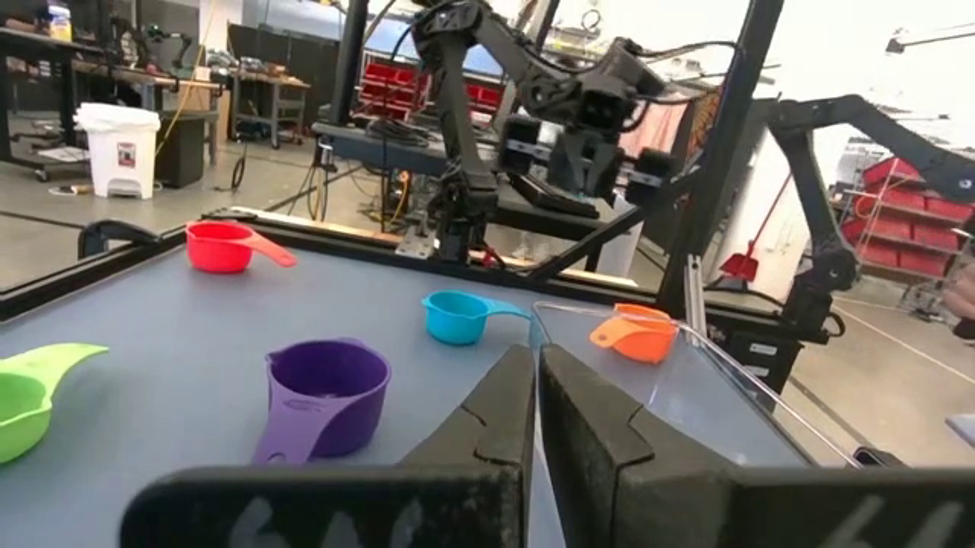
Prompt: After a horizontal mirror of the image, is the handle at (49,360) found to the right or left of the blue cup?
Response: right

Prompt: If you trim the photo inward from its left edge, which gets cut off first, the blue cup or the handle?
Response: the handle

Prompt: A gripper starting at the camera moves straight at a fixed speed. Which of the handle or the blue cup takes more time to reach?
Response: the blue cup

